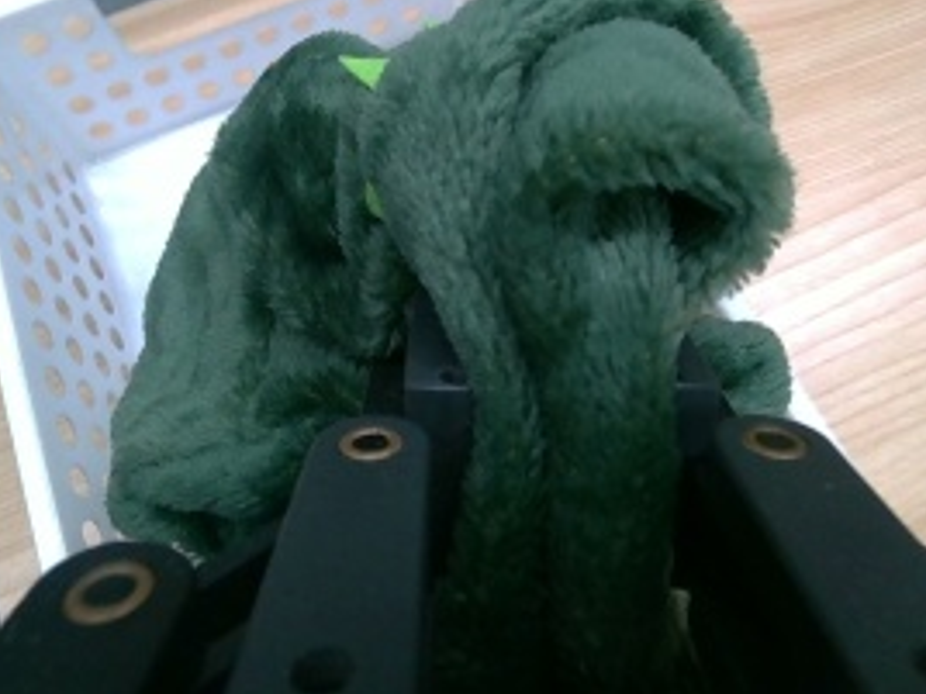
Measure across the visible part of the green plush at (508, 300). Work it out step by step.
True size ≈ 10.4 cm
Edge pixels: (191, 192), (786, 395)
Size in pixels = √((786 − 191)² + (395 − 192)²) = 629 px
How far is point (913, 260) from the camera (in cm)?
26.7
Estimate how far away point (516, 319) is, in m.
0.078
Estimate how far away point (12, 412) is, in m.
0.177
